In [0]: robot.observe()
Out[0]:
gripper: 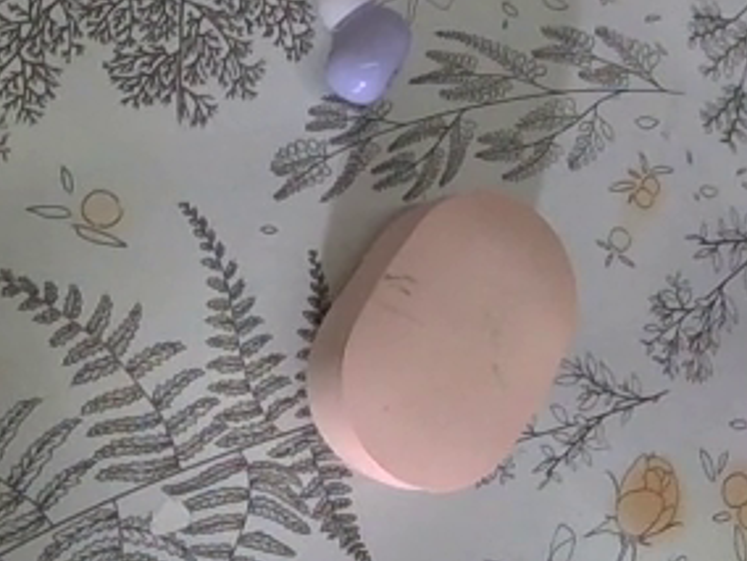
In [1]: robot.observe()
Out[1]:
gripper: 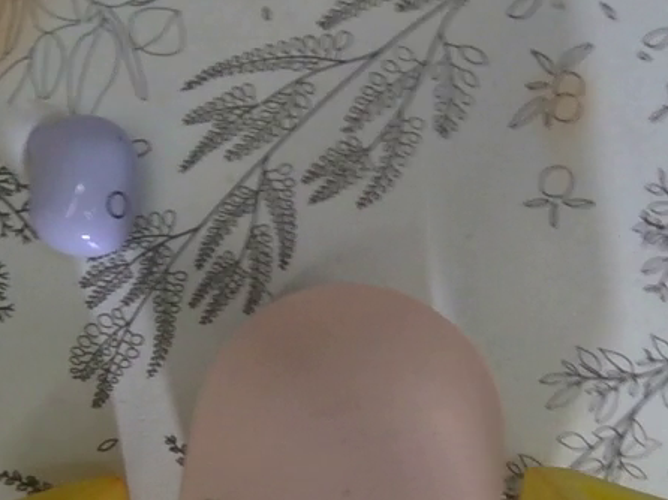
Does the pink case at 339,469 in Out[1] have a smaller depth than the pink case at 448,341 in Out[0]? yes
